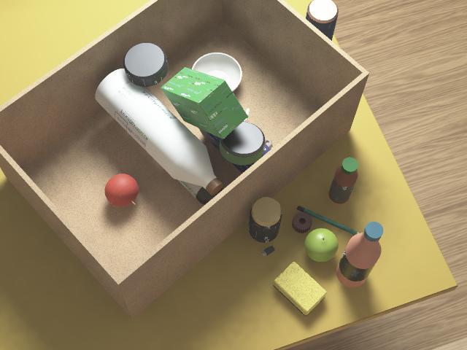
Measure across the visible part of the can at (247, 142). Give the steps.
Physical size ≈ 8.6 cm
Edge pixels: (225, 158), (262, 132)
Apparent size = √((262 − 225)² + (158 − 132)²) = 45 px
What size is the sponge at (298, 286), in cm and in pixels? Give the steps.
Physical size ≈ 8.8 cm
Edge pixels: (283, 271), (316, 305)
Apparent size = √((316 − 283)² + (305 − 271)²) = 47 px
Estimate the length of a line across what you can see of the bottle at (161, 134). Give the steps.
Physical size ≈ 8.4 cm
Edge pixels: (146, 150), (177, 119)
Apparent size = √((177 − 146)² + (150 − 119)²) = 44 px
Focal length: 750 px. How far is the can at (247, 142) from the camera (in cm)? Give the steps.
Depth = focal length × physical size / apparent size = 750 × 8.6 / 45 = 143.3 cm
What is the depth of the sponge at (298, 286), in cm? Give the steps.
Depth = focal length × physical size / apparent size = 750 × 8.8 / 47 = 140.4 cm
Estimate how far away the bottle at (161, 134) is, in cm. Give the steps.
Depth = focal length × physical size / apparent size = 750 × 8.4 / 44 = 143.2 cm
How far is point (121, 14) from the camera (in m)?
1.70
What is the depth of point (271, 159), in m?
1.32
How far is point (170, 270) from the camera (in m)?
1.36
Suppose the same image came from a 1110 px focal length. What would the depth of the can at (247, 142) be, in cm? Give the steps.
Depth = focal length × physical size / apparent size = 1110 × 8.6 / 45 = 212.1 cm
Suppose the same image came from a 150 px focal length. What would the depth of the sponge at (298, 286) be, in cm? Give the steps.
Depth = focal length × physical size / apparent size = 150 × 8.8 / 47 = 28.1 cm
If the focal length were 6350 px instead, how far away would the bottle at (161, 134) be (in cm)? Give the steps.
Depth = focal length × physical size / apparent size = 6350 × 8.4 / 44 = 1212.3 cm
